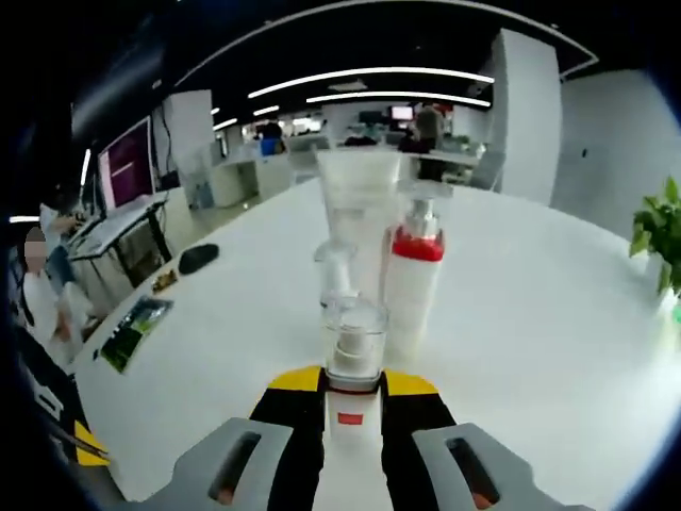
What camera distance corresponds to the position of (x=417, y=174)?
227.3 cm

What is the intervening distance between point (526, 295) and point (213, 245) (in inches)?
23.14

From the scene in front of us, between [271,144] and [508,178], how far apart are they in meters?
2.834

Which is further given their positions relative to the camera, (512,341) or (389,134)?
(389,134)

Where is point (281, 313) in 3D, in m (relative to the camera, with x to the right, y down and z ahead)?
(-0.094, 0.061, 0.276)

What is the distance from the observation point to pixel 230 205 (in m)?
3.016

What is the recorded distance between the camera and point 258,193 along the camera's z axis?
3.279m

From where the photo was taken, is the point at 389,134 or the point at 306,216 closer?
the point at 306,216

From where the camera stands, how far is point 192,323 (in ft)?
0.827

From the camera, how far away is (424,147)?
6.841 feet

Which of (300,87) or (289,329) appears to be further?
(300,87)

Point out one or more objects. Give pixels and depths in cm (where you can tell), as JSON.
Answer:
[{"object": "red-collared pump bottle", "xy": [413, 289], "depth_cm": 16.2}, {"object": "upturned tube", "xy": [356, 208], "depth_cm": 15.6}, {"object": "small clear-capped bottle", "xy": [354, 351]}]

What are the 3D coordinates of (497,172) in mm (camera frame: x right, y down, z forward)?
(1128, -737, 1414)

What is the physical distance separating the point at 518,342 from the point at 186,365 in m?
0.403

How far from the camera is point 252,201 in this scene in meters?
3.056

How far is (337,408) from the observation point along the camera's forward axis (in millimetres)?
107

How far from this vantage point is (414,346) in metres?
0.204

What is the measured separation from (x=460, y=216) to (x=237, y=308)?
54.7 cm
